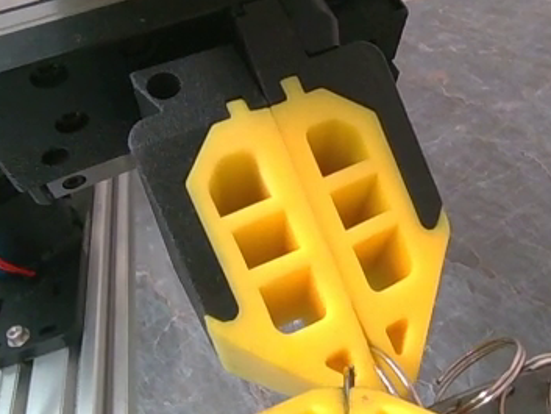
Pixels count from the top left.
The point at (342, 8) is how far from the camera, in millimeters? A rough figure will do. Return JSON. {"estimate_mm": 153}
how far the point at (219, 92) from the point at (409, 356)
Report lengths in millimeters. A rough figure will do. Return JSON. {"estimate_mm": 62}
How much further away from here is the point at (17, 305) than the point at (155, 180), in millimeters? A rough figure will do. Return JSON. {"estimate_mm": 307}
